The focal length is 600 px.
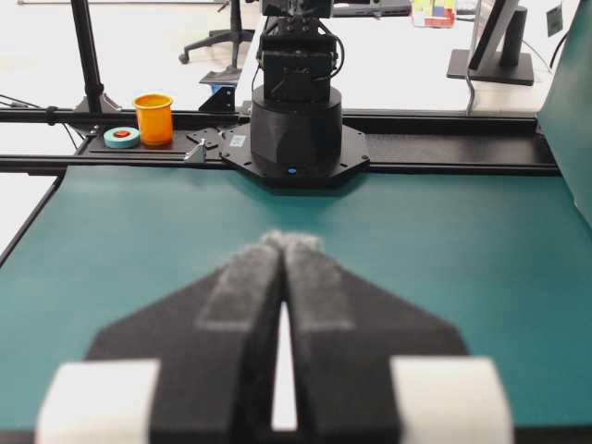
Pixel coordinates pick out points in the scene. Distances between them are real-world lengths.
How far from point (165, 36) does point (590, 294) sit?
314.6cm

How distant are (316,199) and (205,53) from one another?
8.918 ft

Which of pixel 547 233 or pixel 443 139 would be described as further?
pixel 443 139

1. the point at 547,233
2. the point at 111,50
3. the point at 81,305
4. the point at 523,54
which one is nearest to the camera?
the point at 81,305

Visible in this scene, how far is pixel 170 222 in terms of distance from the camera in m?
0.700

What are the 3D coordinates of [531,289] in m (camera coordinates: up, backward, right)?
(-0.058, -0.601, 0.239)

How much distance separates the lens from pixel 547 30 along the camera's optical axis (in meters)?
1.450

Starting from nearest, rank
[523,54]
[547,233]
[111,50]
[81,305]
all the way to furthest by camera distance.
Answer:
[81,305], [547,233], [523,54], [111,50]

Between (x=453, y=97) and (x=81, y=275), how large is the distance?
2.387 feet

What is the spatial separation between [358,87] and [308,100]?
397 millimetres

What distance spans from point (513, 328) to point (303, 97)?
362 mm

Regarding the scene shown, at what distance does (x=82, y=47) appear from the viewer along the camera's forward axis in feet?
2.809

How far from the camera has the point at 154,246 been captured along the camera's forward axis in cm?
65.8

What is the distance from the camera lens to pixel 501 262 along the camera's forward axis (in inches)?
25.15

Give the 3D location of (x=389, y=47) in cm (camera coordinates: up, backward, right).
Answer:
(40.6, -133.0, 21.6)

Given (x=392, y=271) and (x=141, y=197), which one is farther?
(x=141, y=197)

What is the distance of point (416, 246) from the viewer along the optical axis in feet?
2.174

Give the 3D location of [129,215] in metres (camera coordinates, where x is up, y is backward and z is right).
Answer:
(0.019, -0.713, -0.194)

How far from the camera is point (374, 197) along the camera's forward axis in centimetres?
75.5

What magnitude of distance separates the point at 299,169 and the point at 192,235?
0.164 m

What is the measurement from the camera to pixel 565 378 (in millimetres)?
499

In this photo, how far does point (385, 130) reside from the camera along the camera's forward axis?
939 mm

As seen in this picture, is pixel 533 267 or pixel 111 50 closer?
pixel 533 267
